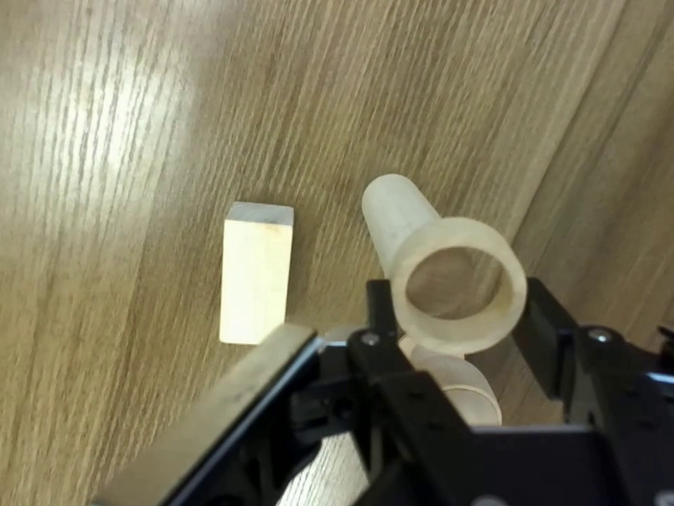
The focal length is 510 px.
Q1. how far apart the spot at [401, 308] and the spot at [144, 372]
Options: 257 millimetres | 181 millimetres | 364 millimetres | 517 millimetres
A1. 181 millimetres

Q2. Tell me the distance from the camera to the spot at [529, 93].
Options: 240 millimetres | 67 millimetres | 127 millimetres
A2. 240 millimetres

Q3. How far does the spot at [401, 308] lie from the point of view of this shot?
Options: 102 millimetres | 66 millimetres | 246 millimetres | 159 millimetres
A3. 159 millimetres

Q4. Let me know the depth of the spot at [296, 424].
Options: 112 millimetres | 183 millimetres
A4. 112 millimetres

